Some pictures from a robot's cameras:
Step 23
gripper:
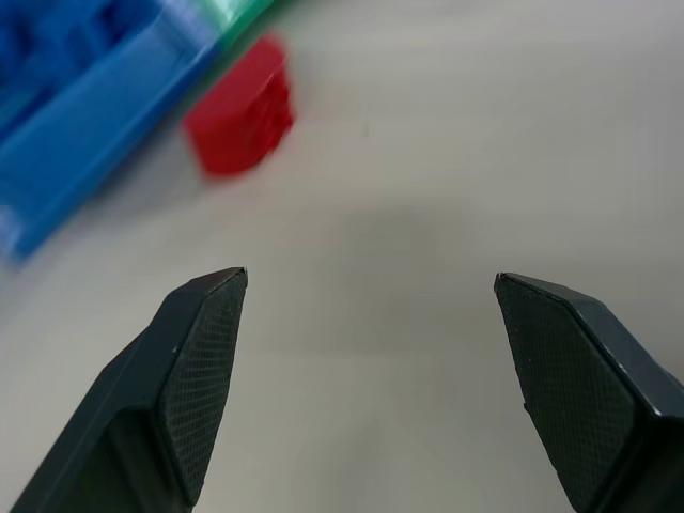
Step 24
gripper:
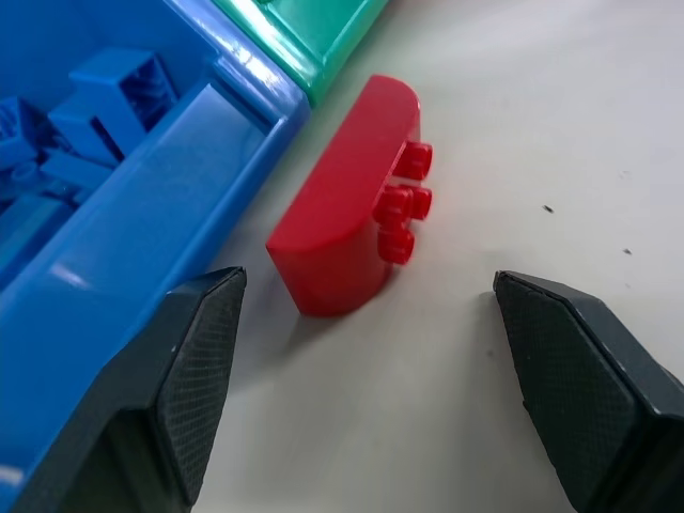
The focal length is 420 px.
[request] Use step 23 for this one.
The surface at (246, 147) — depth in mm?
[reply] 184 mm.
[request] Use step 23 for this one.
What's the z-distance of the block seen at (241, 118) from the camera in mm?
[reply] 174 mm.
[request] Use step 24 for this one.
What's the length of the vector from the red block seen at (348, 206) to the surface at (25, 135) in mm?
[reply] 152 mm.
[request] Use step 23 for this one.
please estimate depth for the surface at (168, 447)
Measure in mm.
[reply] 60 mm.
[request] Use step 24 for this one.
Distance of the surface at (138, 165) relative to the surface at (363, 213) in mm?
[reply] 52 mm.
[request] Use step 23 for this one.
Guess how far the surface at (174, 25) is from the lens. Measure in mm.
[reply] 188 mm.
